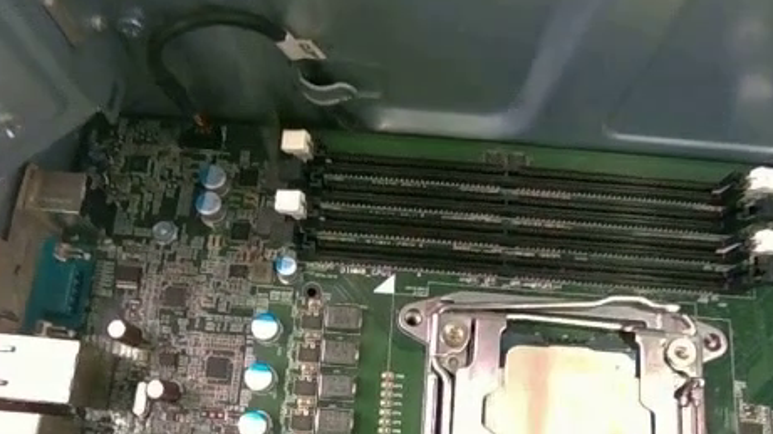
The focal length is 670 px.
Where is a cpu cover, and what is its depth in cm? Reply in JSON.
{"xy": [461, 397], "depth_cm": 19.6}
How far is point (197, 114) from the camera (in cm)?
21.0
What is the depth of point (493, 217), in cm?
21.6
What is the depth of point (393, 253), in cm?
21.3
